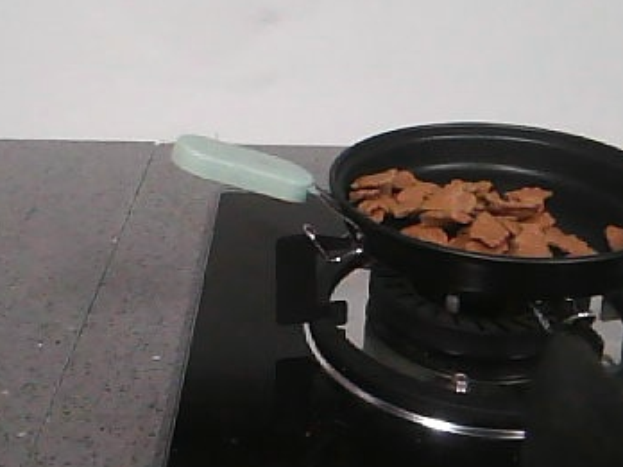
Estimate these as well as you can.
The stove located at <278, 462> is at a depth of 38 centimeters.
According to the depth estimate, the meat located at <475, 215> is 43 centimeters from the camera.
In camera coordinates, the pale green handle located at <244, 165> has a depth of 38 centimeters.
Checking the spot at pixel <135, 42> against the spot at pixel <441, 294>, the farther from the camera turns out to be the spot at pixel <135, 42>.
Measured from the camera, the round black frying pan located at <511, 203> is 43 centimeters away.
